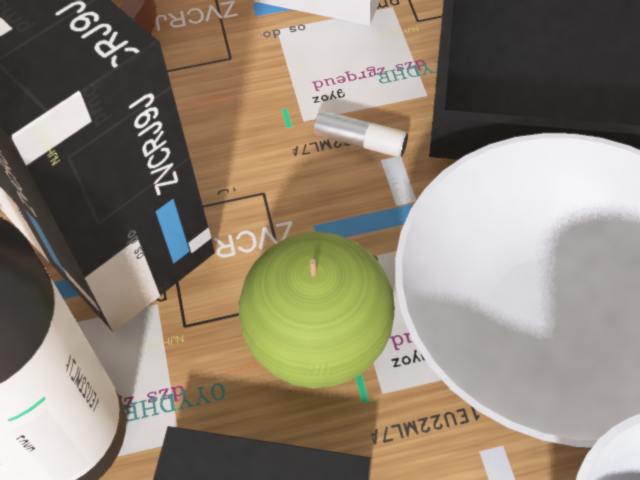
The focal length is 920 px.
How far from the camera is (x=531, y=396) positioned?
1.366 ft

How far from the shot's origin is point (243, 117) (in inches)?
20.38

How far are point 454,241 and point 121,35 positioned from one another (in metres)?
0.191

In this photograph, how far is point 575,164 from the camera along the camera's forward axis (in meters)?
0.450

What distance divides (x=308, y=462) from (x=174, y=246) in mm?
123

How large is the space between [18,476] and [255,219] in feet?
0.573

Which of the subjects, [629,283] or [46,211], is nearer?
[46,211]

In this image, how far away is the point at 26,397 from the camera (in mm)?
325

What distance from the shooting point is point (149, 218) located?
408mm

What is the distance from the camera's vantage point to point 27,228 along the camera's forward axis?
0.451 metres

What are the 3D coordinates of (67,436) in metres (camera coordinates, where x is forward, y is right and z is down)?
(0.365, -0.100, 0.078)

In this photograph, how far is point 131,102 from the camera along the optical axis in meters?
0.351

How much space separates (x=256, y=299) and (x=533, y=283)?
14.4cm

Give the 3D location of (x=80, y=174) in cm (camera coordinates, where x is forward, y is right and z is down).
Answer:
(35.6, -9.3, -2.5)

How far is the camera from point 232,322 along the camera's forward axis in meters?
0.449

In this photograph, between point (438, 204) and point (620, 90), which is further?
point (620, 90)

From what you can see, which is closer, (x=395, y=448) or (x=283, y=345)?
(x=283, y=345)

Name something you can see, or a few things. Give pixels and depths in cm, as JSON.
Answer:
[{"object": "bowl", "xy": [531, 283], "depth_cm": 45.0}]
